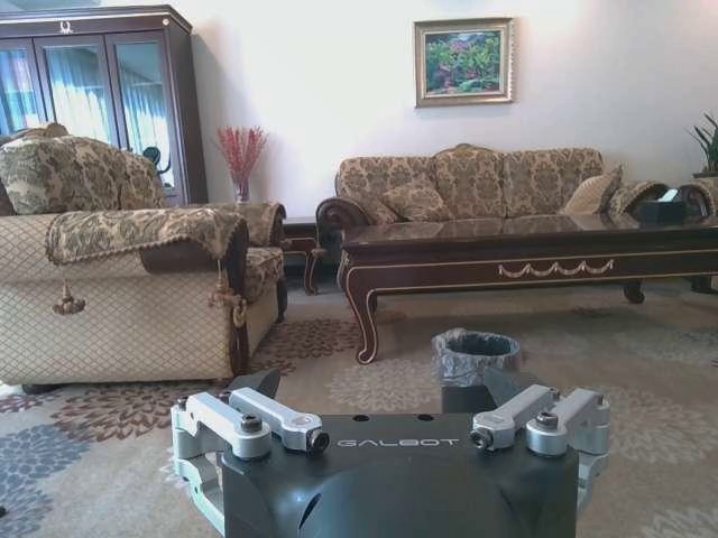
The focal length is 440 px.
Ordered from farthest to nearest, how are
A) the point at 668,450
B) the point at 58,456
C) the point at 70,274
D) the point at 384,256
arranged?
the point at 384,256
the point at 70,274
the point at 58,456
the point at 668,450

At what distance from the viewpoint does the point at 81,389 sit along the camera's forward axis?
1692mm

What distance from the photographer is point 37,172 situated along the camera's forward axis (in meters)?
1.501

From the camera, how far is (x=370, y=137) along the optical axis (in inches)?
144.54

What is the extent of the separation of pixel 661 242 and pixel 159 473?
190.1cm

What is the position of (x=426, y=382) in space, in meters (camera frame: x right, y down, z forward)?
(0.242, 0.395, 1.624)

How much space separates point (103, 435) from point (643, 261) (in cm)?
202.0

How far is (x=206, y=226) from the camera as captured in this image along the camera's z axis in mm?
1411

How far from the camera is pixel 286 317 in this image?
2569mm

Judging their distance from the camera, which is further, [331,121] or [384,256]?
[331,121]

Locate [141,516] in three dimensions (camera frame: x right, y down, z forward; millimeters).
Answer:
(-496, 546, 995)

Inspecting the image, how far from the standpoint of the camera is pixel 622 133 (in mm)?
3613

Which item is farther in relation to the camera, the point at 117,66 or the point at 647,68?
the point at 647,68

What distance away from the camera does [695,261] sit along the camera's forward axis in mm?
1732

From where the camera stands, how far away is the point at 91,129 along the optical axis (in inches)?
130.64

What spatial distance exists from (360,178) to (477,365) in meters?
2.512

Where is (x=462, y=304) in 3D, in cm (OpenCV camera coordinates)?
(61.2, 17.4, 266.0)

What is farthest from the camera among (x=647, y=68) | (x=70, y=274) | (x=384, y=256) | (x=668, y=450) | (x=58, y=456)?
(x=647, y=68)

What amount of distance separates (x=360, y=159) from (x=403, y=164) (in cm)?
33.2

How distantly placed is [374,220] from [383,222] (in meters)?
0.063

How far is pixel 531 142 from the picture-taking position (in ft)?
11.980

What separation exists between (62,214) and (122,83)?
228.5 cm
